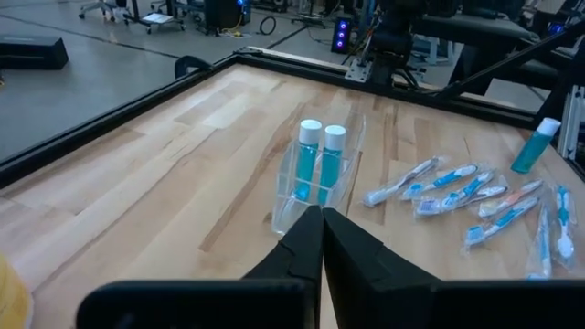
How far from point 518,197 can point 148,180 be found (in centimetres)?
46.4

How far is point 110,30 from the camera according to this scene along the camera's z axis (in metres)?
3.217

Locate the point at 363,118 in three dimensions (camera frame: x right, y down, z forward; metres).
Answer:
(0.122, -0.089, 0.530)

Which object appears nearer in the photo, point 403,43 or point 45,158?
point 45,158

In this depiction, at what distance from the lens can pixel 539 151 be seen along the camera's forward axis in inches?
16.90

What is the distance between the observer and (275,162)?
39.1 cm

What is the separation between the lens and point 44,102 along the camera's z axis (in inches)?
74.19

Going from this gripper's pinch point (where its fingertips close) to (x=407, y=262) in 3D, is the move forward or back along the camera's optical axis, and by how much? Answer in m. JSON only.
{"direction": "back", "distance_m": 0.044}

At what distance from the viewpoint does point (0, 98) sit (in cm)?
185.9

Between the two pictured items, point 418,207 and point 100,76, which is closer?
point 418,207

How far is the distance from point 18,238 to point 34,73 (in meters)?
2.696

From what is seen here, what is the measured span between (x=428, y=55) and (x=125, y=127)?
10.085ft

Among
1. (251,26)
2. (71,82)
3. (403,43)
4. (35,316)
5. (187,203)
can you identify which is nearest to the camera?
(35,316)

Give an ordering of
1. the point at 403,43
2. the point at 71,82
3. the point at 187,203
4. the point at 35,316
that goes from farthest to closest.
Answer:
the point at 71,82 → the point at 403,43 → the point at 187,203 → the point at 35,316

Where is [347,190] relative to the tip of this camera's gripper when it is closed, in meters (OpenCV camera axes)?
(0.054, 0.008, 0.252)

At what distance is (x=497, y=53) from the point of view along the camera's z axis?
853 mm

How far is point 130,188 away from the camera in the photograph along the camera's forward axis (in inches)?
12.47

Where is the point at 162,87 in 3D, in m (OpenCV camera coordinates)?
(-0.225, -0.137, 0.499)

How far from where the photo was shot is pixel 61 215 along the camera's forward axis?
27.7cm

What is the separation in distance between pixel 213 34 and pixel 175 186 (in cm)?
372.4

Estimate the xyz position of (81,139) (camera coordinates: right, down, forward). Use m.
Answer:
(-0.263, -0.036, 0.362)

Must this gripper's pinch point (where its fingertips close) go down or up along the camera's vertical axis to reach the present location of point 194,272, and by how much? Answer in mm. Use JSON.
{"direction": "down", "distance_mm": 70}

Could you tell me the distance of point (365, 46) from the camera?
0.658m

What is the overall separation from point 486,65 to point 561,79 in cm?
37.8

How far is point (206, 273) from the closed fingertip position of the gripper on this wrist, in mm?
180

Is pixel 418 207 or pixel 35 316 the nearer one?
pixel 35 316

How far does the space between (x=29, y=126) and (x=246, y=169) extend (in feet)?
6.405
